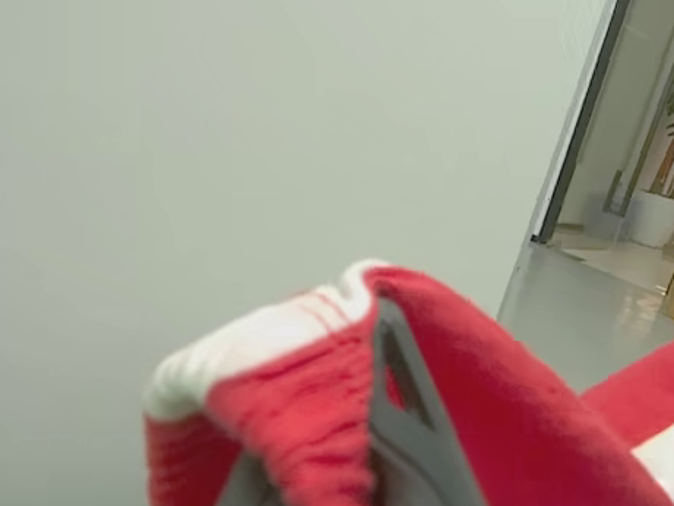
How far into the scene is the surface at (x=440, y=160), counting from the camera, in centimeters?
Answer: about 101.1 cm
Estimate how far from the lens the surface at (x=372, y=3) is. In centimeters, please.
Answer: about 82.9 cm
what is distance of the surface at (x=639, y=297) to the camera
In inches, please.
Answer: about 151.8 in
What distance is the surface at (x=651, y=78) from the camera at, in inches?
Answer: about 180.2 in
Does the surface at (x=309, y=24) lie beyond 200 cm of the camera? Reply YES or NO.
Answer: NO
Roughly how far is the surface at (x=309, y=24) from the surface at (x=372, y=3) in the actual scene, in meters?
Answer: about 0.094 m
